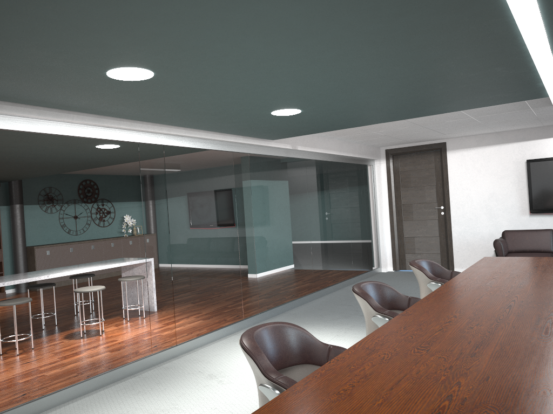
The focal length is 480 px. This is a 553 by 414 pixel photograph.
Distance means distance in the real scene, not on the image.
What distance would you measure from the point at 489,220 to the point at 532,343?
6266 mm

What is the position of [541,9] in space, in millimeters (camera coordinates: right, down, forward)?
(1131, -843, 2045)

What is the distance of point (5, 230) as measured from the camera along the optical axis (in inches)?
346

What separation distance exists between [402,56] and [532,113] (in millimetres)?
4029

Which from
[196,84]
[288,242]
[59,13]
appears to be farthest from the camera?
[288,242]

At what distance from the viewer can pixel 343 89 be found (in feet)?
10.7

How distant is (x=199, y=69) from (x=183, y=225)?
209 centimetres

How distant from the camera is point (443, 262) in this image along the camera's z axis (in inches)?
314

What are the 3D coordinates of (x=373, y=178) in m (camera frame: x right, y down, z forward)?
(1.70, -0.50, 8.33)

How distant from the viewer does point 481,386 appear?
1386mm

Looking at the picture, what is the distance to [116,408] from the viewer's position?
3.16 metres

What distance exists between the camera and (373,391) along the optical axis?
4.61ft

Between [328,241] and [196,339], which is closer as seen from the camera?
[196,339]

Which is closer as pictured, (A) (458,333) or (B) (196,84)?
(A) (458,333)

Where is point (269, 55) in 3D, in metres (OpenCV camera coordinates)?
(-0.03, -0.77, 2.42)

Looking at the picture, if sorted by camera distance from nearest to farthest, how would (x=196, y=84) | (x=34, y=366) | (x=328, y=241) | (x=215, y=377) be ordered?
(x=196, y=84) < (x=215, y=377) < (x=34, y=366) < (x=328, y=241)

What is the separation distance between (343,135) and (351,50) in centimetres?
420

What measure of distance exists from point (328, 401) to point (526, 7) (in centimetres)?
174

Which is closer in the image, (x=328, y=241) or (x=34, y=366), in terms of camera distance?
(x=34, y=366)

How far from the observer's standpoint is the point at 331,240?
6886mm

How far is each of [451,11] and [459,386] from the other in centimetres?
148

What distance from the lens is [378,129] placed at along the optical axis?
6255 millimetres

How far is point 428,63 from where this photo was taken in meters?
2.76
